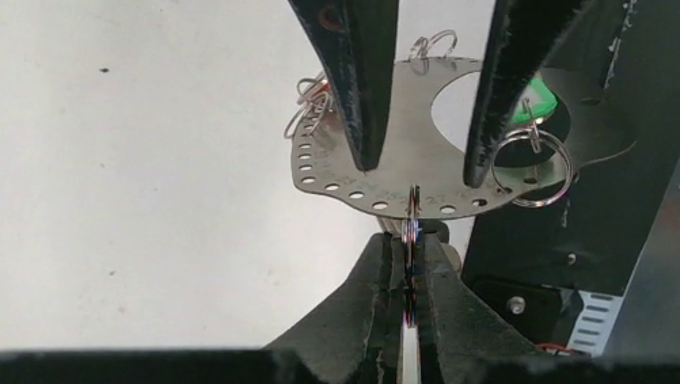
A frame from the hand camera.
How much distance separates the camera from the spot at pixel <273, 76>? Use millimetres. Around 408 millimetres.
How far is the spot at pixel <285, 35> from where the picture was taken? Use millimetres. Around 394 millimetres.
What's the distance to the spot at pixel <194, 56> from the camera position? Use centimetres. Around 41.2 centimetres.
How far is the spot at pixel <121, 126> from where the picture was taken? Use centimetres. Around 44.5 centimetres.
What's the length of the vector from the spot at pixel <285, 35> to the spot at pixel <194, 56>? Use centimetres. Around 6.6 centimetres.
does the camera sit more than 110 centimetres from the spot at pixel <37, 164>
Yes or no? No.
